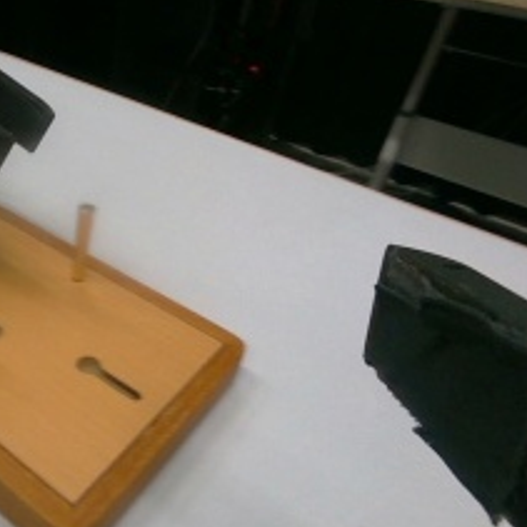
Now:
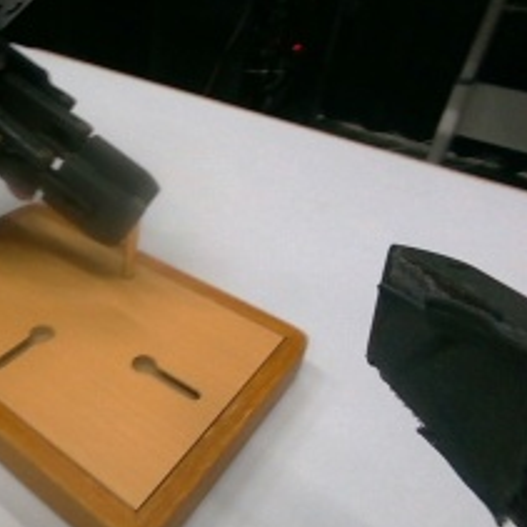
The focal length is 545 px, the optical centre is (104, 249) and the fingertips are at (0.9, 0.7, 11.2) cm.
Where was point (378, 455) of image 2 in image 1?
[306, 457]
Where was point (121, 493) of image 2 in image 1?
[59, 487]
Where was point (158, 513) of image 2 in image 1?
[95, 507]
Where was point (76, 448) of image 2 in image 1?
[17, 443]
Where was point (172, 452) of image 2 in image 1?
[111, 449]
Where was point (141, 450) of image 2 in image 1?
[81, 447]
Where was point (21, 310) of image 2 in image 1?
out of view
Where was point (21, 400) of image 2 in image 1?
out of view
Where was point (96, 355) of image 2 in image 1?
[42, 355]
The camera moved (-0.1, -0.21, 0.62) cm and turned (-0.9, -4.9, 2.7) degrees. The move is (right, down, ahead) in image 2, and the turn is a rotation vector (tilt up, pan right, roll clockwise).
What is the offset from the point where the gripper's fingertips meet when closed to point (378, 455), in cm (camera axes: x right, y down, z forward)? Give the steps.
Match in image 1: (306, 457)
Lens distortion: small
Corrected for the turn = (306, 457) rotated by (0.9, 4.9, -2.7) degrees = (369, 444)
Shift in y = 444 - 455 = -11 px
Pixels from centre = 444 - 249 = 195 px
Depth = (focal length * move down - pixels from centre * move ahead) / shift = (545 * (-0.21) - 195 * 0.62) / (-11) = (-114.45 - 120.9) / (-11) = -235.35 / (-11) = 21.4 cm
Right of the camera: about 10.9 cm
Down from the camera: about 8.2 cm
From the fingertips = (right, down, depth) - fingertips = (10.9, 8.2, 21.4) - (0.9, 0.7, 11.2) = (10.0, 7.5, 10.2) cm
Between the fingers? no
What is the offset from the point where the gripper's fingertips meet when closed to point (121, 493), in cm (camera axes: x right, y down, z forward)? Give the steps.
Match in image 1: (59, 487)
Lens distortion: small
Corrected for the turn = (59, 487) rotated by (0.9, 4.9, -2.7) degrees = (117, 477)
Shift in y = 477 - 493 = -16 px
Pixels from centre = 477 - 249 = 228 px
Depth = (focal length * move down - pixels from centre * move ahead) / shift = (545 * (-0.21) - 228 * 0.62) / (-16) = (-114.45 - 141.36) / (-16) = -255.81 / (-16) = 16.0 cm
Right of the camera = (x - centre x) * depth / focal length = (121 - 104) * 16.0 / 545 = 0.5 cm
Down from the camera = (y - centre y) * depth / focal length = (493 - 249) * 16.0 / 545 = 7.2 cm
From the fingertips = (right, down, depth) - fingertips = (0.5, 7.2, 16.0) - (0.9, 0.7, 11.2) = (-0.4, 6.5, 4.8) cm
Between the fingers? no
